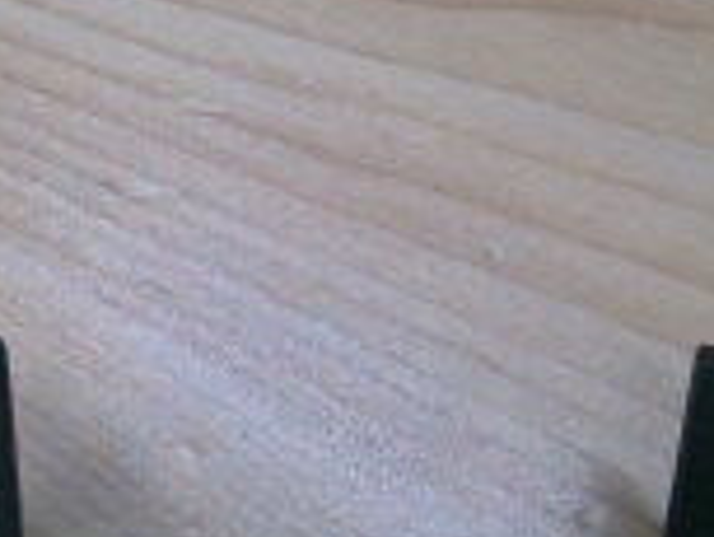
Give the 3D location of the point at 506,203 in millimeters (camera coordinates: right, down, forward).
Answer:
(18, -8, 130)

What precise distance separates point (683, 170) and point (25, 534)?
0.303 ft

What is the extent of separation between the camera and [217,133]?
132 mm

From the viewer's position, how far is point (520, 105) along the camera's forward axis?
139mm

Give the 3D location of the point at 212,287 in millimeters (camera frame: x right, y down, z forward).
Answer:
(-17, 2, 119)

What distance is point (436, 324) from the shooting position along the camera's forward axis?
11.9cm

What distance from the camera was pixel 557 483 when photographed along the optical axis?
10.9cm

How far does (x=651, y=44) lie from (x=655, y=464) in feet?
0.209

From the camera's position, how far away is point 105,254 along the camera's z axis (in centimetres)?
12.0

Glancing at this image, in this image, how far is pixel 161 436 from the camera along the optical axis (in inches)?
4.25

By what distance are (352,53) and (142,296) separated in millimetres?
47

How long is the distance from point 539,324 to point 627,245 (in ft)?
0.055

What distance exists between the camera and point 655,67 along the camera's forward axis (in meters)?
0.145

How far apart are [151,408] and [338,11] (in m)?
0.066

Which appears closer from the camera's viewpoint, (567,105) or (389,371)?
(389,371)

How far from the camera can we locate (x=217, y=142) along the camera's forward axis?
0.431 ft

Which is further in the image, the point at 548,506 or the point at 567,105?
the point at 567,105

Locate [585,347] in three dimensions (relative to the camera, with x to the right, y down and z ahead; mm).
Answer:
(26, 9, 119)

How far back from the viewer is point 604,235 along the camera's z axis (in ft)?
0.421

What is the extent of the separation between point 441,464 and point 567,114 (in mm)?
54

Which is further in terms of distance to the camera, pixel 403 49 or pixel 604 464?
pixel 403 49
